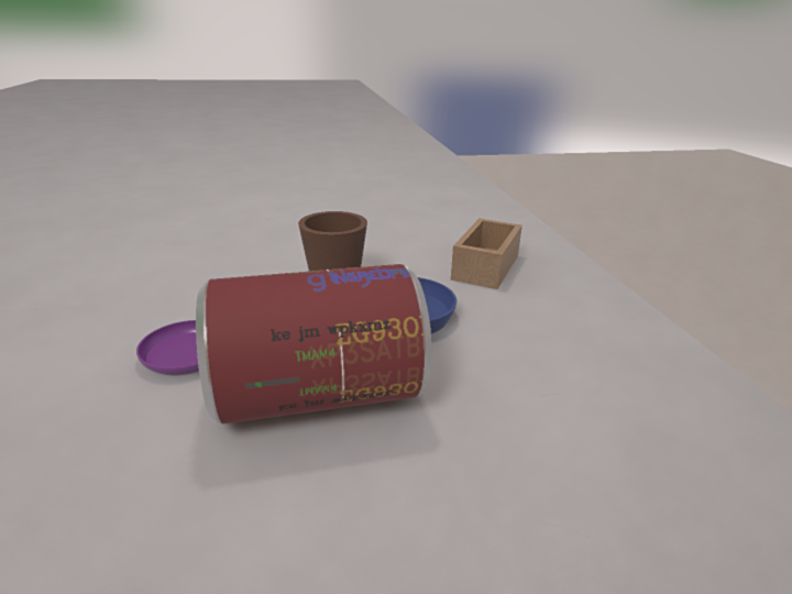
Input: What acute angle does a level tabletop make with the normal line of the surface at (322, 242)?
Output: ~8 degrees
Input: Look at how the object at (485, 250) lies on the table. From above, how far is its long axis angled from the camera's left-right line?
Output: ~66 degrees
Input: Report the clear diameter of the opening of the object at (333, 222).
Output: ~4.3 centimetres
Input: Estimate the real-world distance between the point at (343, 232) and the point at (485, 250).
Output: ~11.5 centimetres
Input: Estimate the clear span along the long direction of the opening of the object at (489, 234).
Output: ~6.5 centimetres
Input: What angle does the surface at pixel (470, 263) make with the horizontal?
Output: ~90 degrees
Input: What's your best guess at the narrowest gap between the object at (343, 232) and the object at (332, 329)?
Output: ~7.4 centimetres
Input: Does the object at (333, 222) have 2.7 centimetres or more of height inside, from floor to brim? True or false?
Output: true
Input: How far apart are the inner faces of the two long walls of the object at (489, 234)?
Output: ~3.0 centimetres
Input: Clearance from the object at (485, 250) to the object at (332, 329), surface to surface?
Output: ~11.6 centimetres
